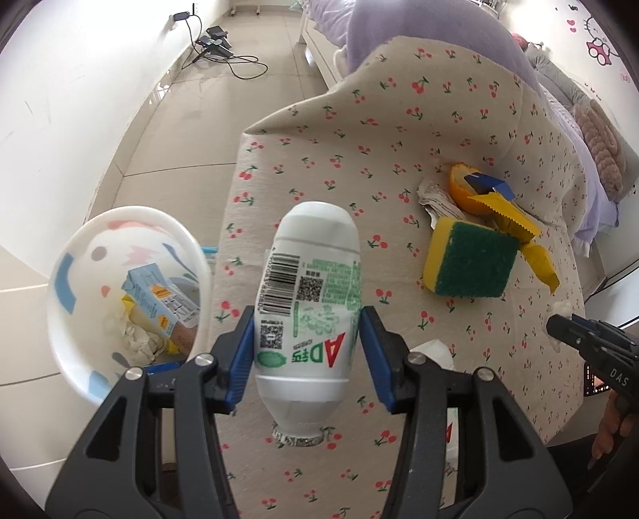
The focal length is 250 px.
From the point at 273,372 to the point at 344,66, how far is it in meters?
0.315

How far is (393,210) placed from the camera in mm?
217

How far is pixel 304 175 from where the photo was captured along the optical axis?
21.6 cm

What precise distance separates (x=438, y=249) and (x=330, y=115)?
156 mm

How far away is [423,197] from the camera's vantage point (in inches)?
8.68

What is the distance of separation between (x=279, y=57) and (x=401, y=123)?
48.06 inches

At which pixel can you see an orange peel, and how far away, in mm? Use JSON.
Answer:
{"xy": [459, 184], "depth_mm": 216}

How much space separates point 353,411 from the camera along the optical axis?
141 mm

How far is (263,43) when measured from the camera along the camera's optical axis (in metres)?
1.092

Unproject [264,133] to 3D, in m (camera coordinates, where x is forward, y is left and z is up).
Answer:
(0.233, 0.046, 0.123)

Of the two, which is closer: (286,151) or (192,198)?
(286,151)

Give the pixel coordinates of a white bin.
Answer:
[72,303]

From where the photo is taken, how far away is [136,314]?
0.815 feet

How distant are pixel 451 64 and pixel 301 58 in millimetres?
1223

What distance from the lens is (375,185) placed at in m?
0.226

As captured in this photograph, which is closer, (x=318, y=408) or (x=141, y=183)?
(x=318, y=408)

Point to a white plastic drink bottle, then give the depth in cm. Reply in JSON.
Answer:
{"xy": [312, 295], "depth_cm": 10.5}

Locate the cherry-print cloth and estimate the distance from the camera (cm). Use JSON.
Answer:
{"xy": [340, 132], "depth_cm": 23.9}

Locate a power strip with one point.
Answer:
(215, 43)

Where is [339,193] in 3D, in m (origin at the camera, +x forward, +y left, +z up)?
(0.214, -0.027, 0.051)

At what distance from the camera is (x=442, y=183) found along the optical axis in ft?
0.804

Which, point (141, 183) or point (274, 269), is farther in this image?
point (141, 183)
